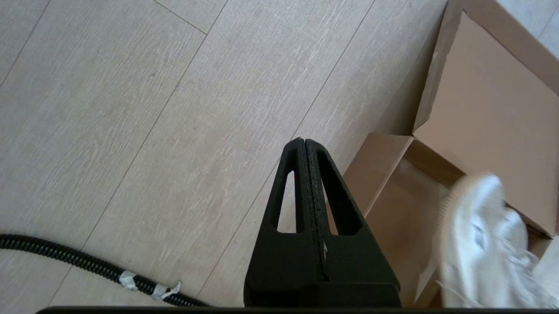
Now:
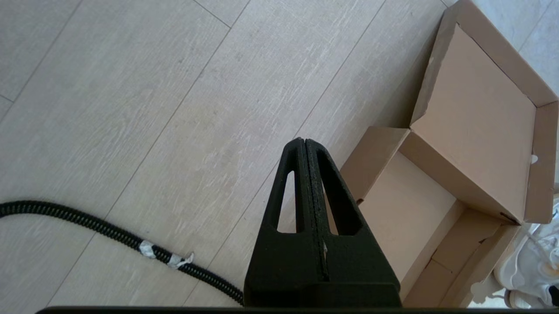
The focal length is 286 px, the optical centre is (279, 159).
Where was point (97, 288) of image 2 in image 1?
out of view
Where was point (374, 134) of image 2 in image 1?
[374, 142]
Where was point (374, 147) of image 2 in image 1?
[374, 157]
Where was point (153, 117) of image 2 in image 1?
[127, 137]
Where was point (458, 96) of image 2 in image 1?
[469, 94]
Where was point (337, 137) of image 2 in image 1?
[333, 147]
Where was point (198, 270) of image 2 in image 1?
[186, 300]
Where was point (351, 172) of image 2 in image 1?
[350, 186]
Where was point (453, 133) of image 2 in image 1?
[464, 137]
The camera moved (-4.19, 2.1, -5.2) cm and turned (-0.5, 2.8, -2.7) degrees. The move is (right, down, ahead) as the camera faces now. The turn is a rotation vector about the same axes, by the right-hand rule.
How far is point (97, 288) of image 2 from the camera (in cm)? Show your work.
Match in image 1: out of view, so can't triangulate
Depth by eye ≈ 49.7 cm
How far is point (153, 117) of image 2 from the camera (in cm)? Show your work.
Match in image 1: (127, 137)
Lens distortion: small
With the camera's turn undone = (127, 137) rotated by (0.5, -2.8, 2.7) degrees = (110, 126)
Shift in x = 110 − 153 = -43 px
Pixels from centre = 110 − 279 = -169 px
Depth = (focal length × move right − pixels from centre × move ahead) / shift = (286 × (-4.19) − (-169) × (-5.2)) / (-43) = (-1198.34 − 878.8) / (-43) = -2077.14 / (-43) = 48.3 cm
